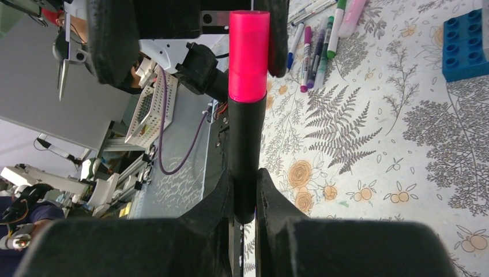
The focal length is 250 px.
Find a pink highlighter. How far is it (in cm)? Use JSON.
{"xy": [248, 21], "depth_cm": 8.6}
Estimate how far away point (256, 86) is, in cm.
9.8
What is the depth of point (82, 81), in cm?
216.7
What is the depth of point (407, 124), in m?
0.263
